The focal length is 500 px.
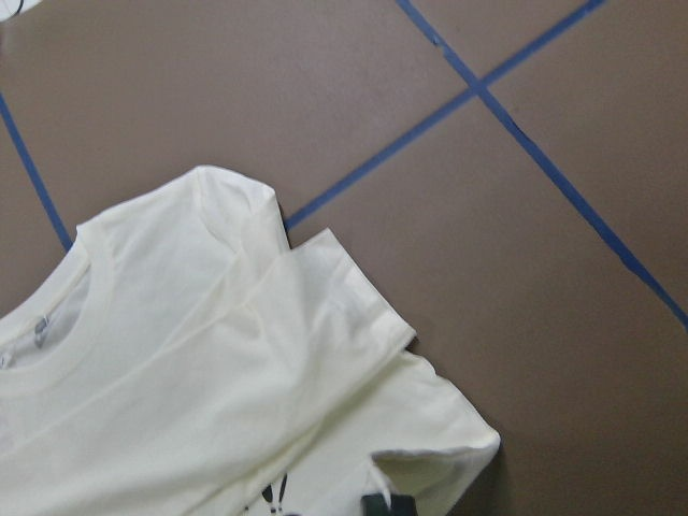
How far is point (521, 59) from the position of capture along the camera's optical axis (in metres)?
0.431

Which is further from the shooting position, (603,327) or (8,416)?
(8,416)

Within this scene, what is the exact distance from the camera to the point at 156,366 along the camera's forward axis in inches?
16.97

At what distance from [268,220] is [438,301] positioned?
6.37 inches

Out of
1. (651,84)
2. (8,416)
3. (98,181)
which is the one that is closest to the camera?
(651,84)

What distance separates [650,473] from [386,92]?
1.191ft

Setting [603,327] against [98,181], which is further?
[98,181]

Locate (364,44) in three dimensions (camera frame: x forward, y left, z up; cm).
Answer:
(46.6, -1.8, 19.9)

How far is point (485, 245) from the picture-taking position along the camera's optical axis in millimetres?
402

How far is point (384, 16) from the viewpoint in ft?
1.538

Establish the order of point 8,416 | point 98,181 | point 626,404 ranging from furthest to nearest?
point 98,181, point 8,416, point 626,404

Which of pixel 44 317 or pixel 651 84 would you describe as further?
pixel 44 317

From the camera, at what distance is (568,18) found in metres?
0.431

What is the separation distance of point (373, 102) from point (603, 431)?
1.063 ft

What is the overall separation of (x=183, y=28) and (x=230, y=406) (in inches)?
15.05

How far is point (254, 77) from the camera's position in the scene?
1.586ft

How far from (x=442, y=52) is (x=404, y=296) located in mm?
224

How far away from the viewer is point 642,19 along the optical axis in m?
0.417

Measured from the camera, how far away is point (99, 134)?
0.506 meters

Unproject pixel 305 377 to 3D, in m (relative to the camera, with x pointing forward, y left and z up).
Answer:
(0.404, 0.032, -0.099)

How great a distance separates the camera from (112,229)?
18.57 inches

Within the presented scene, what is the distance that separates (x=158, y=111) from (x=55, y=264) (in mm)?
181

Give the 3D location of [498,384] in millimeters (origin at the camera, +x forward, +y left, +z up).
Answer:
(377, -116, -97)
